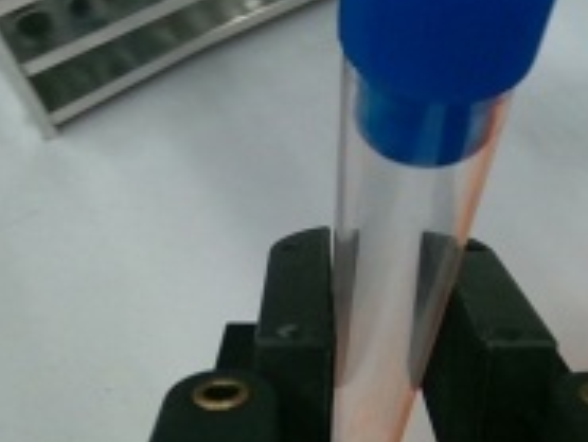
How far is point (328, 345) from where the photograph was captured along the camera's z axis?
0.239 feet

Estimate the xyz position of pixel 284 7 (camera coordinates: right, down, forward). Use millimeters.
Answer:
(-4, -95, 309)

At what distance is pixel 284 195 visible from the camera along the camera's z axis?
0.900 feet

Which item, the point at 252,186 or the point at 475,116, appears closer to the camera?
the point at 475,116

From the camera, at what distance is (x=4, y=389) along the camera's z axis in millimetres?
241

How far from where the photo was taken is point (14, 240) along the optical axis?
0.887ft

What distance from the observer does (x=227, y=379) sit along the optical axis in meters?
0.072

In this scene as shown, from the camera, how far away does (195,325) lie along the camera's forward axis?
24.9 cm

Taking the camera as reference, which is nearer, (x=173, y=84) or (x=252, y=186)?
(x=252, y=186)

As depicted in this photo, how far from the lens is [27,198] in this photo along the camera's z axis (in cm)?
27.9

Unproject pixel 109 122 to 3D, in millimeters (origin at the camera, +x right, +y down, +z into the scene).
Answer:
(-79, -42, 296)

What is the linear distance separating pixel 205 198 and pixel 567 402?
219 millimetres

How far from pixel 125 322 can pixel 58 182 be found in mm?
70

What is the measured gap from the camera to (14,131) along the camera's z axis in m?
0.297

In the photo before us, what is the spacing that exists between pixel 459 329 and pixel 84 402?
0.188m

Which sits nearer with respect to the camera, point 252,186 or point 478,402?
point 478,402
